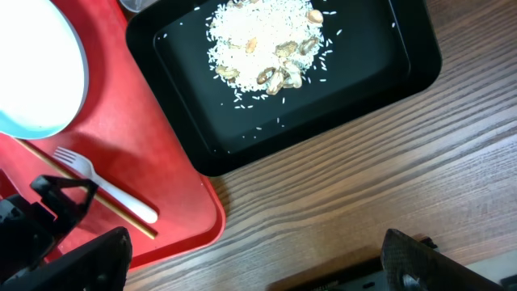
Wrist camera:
Prompt: If you want to line up with the wooden chopstick, is it a left or a right move? Reply in plain English.
Response: The side of the gripper that the wooden chopstick is on is the left.

Prompt: How should I move, left or right, to get my gripper in line with the white fork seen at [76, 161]? Reply in plain English.
Response: Measured against the claw, the white fork lies left.

Prompt: How far does the TCP still need to travel forward to reach the level of the wooden chopstick? Reply in plain English.
Response: The remaining forward travel before the fingers are even with the wooden chopstick is 8.4 inches.

